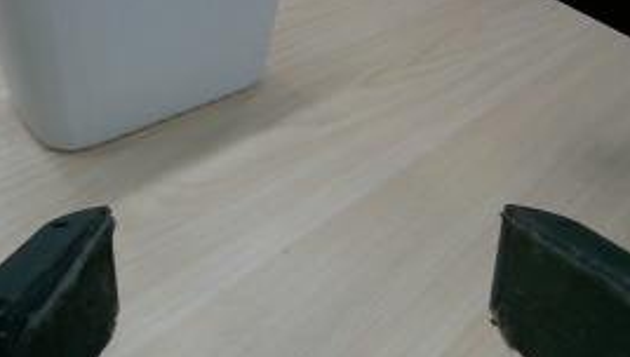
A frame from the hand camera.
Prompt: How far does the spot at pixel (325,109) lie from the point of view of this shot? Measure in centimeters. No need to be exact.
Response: 32 centimeters

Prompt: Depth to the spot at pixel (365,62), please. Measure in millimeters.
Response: 369 millimeters

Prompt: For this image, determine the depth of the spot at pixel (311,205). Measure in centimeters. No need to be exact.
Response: 26 centimeters

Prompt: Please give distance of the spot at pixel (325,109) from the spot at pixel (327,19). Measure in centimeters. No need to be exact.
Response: 11 centimeters

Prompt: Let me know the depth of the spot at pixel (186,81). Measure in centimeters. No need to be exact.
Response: 27 centimeters

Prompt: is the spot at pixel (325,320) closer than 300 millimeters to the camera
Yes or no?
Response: Yes

